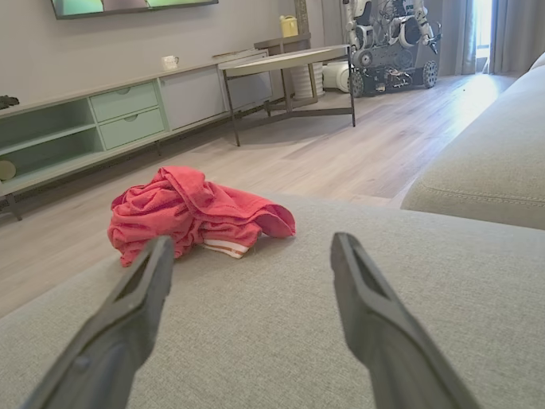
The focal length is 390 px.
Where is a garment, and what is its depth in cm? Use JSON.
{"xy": [212, 215], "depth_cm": 40.8}
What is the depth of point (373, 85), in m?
3.19
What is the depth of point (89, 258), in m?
1.35
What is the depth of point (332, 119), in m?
2.60
